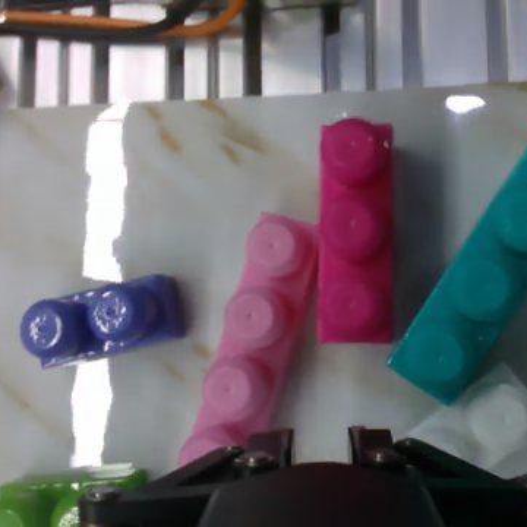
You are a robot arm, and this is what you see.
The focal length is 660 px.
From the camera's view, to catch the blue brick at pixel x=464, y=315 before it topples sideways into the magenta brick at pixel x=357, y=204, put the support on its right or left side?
left
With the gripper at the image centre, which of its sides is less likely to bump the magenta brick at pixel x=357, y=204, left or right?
left
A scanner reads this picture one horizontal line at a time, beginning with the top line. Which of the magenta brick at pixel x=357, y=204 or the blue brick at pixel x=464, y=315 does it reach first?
the magenta brick
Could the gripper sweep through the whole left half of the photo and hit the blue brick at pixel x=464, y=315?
no
